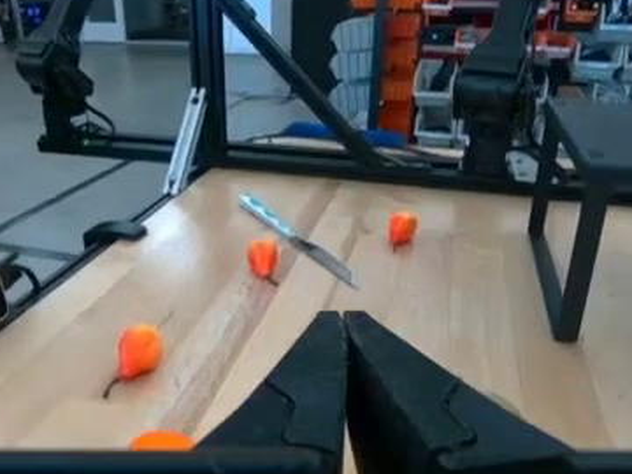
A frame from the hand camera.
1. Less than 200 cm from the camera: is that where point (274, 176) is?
Yes.
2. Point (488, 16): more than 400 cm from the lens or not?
No.
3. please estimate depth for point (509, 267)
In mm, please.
531 mm.
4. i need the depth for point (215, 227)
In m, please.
0.598 m.
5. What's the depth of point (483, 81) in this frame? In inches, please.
26.1 in.
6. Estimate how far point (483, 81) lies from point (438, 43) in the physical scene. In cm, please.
173.9 cm.
